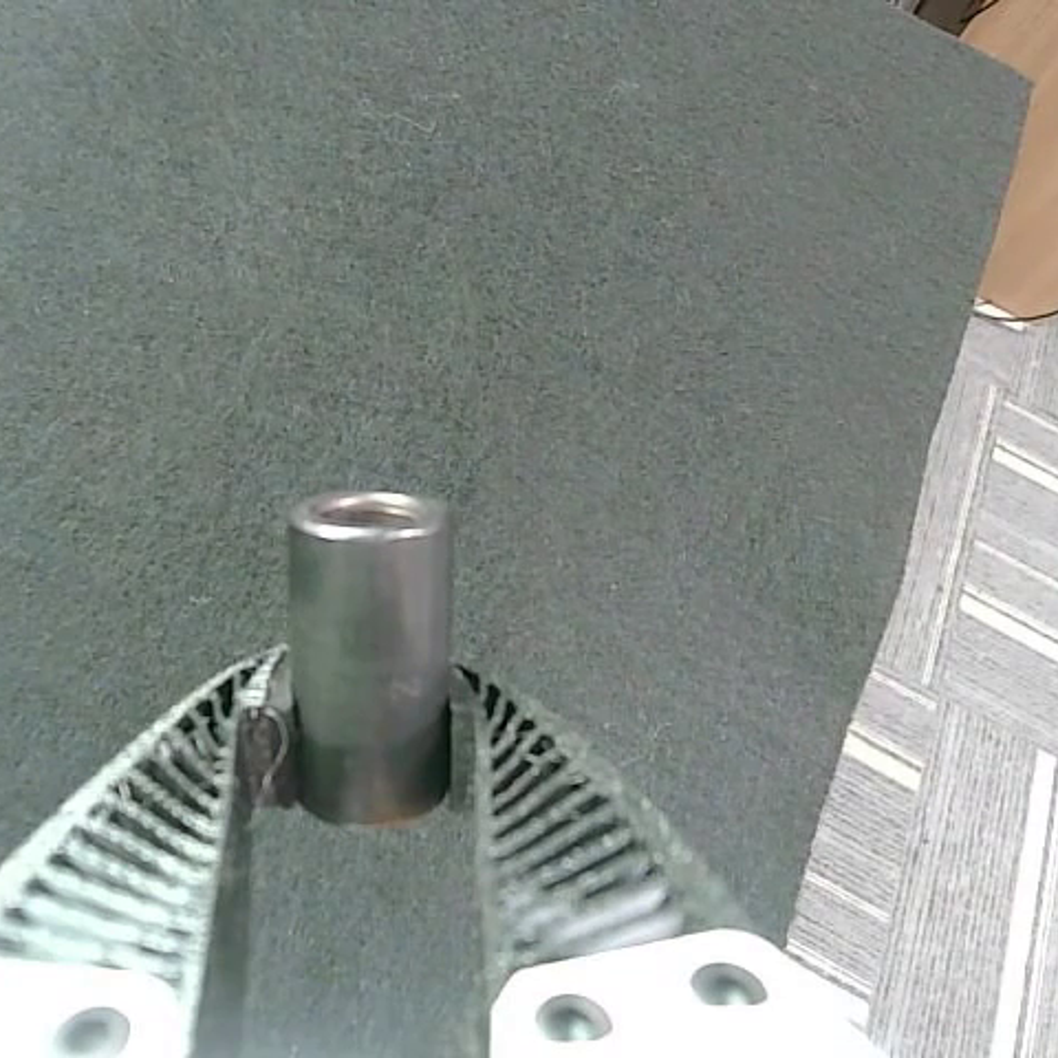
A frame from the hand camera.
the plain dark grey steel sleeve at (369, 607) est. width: 1.9 cm.
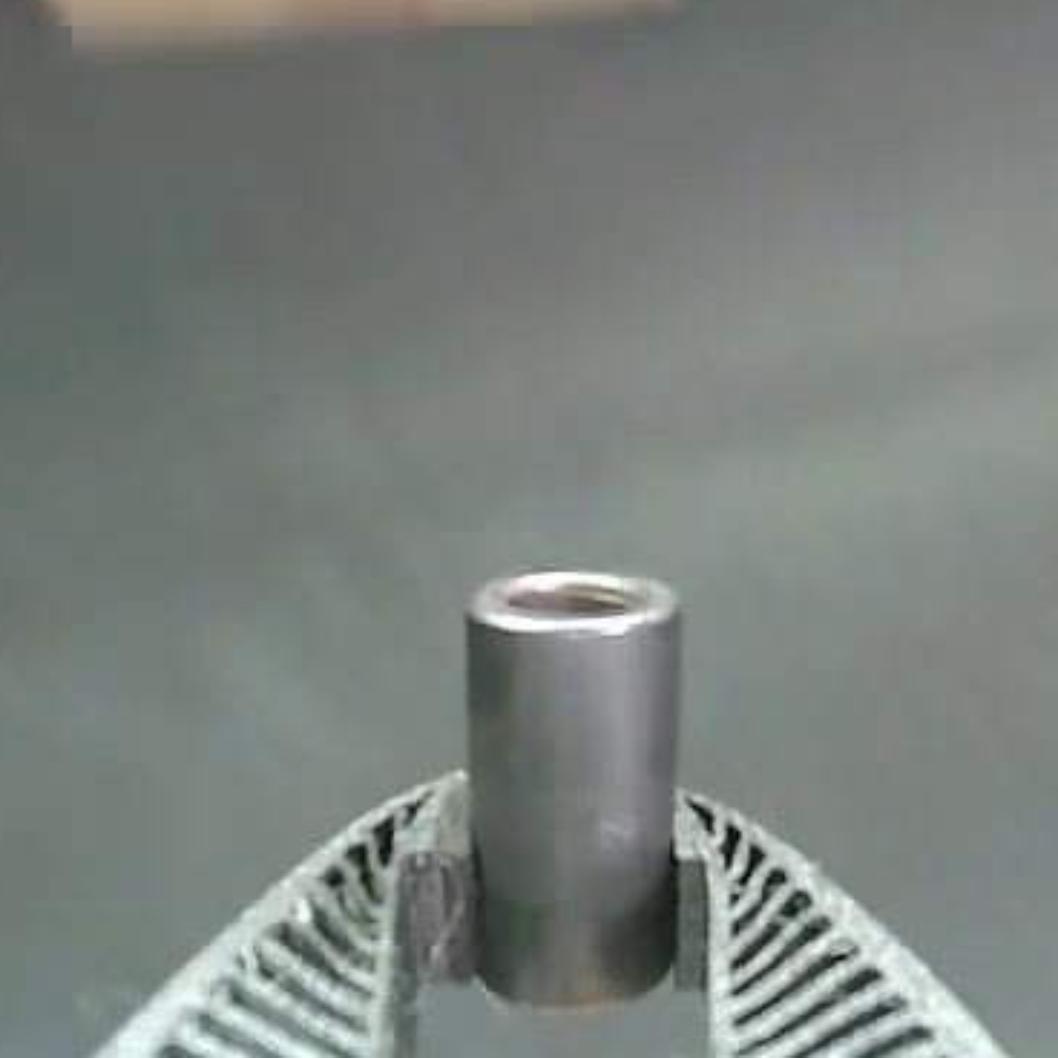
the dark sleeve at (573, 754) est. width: 1.9 cm.
